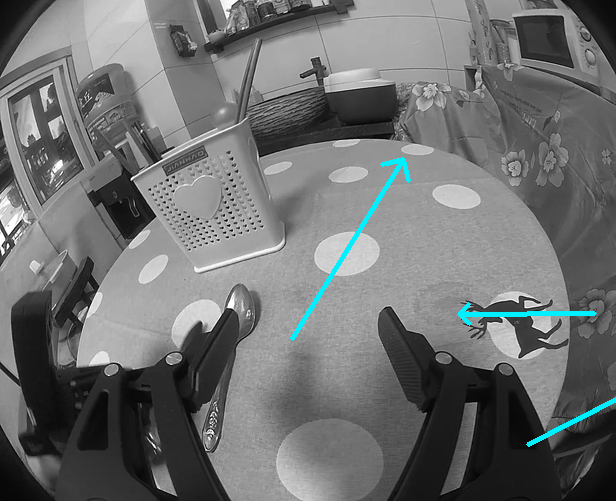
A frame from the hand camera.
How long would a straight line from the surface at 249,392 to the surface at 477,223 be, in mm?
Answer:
Roughly 297 millimeters.
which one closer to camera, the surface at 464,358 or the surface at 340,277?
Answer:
The surface at 464,358.
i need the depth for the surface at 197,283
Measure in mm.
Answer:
Roughly 281 millimeters.
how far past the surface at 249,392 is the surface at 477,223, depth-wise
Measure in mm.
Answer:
Roughly 69 millimeters.
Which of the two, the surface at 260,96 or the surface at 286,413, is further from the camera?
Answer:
The surface at 260,96.
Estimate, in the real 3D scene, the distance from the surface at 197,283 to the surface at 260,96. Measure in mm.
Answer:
Roughly 1117 millimeters.
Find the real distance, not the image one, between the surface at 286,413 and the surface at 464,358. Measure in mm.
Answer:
Roughly 136 millimeters.
